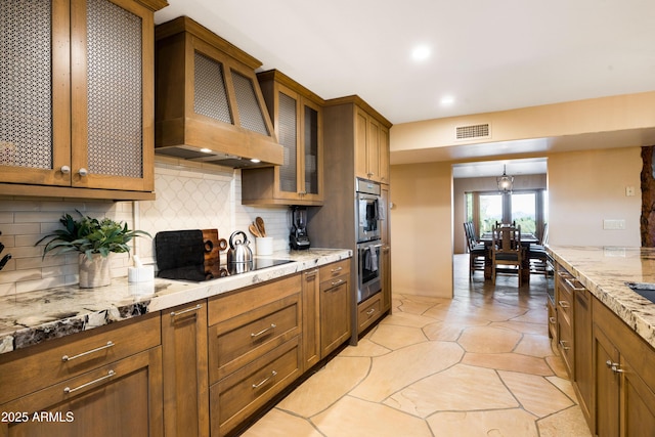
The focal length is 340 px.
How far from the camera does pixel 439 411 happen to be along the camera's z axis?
2168 mm

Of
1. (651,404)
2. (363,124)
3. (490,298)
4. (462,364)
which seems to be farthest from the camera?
(490,298)

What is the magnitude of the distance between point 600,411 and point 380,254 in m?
2.34

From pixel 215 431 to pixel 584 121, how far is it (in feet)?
13.2

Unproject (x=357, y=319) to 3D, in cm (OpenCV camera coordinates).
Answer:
(29, 96, 327)

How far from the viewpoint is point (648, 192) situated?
4.12m

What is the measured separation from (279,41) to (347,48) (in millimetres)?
458

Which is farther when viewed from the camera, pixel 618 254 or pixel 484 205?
pixel 484 205

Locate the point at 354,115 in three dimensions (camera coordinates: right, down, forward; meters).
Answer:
(0.26, -0.98, 3.25)

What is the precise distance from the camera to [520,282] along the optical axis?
5.68m

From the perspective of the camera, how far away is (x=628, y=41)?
2.24m

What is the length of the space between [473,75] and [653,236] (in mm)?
3345

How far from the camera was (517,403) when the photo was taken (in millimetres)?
2252

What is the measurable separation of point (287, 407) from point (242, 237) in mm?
1309

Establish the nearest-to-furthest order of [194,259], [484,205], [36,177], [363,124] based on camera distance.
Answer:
1. [36,177]
2. [194,259]
3. [363,124]
4. [484,205]

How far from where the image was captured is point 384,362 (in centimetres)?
288

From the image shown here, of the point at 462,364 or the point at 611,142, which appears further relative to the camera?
the point at 611,142

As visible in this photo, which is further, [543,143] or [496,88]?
[543,143]

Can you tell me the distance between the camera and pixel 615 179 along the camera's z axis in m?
4.25

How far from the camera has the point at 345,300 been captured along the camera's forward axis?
3129mm

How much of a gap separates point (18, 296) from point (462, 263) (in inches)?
343

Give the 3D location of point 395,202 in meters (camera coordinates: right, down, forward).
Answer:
(1.08, -0.26, 5.45)

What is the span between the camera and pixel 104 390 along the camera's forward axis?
4.16 ft
